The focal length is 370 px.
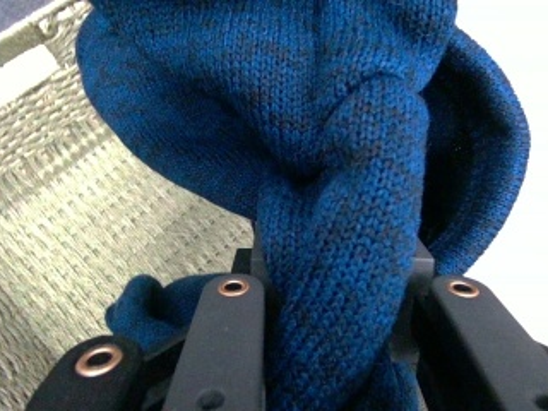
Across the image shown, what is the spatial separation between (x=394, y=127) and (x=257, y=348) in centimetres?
4.9

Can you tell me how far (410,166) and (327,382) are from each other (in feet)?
0.146

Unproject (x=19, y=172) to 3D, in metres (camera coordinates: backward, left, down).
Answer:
(-0.359, 0.238, -0.031)

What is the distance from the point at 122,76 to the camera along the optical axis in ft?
0.352

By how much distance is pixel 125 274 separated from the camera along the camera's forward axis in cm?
33.0

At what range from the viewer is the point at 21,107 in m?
0.320

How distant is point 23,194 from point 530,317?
1.556ft

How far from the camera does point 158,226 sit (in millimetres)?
341

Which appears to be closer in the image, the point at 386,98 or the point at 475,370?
the point at 475,370

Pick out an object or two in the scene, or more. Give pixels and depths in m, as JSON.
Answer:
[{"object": "blue knit", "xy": [341, 172], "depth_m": 0.077}]

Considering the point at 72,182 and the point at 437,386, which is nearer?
the point at 437,386

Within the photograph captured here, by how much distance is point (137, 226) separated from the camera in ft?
1.121

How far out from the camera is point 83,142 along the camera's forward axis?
367 mm

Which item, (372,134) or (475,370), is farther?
(372,134)

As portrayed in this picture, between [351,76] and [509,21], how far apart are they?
0.451m

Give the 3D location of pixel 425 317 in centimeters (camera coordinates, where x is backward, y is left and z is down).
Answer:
(-7.4, -3.1, 2.3)

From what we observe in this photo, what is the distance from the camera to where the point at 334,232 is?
0.072m

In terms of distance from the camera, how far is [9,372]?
0.265 metres
